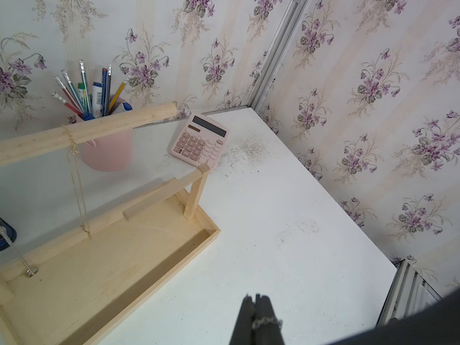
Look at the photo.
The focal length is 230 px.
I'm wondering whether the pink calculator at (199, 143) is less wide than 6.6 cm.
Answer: No
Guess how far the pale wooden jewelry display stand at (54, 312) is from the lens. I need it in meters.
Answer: Relative to the camera, the pale wooden jewelry display stand at (54, 312) sits at a depth of 0.31 m.
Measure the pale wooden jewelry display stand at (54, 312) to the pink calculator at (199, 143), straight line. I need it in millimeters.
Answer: Between the pale wooden jewelry display stand at (54, 312) and the pink calculator at (199, 143), the distance is 412 mm.
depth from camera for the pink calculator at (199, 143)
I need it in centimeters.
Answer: The pink calculator at (199, 143) appears at a camera distance of 60 cm.
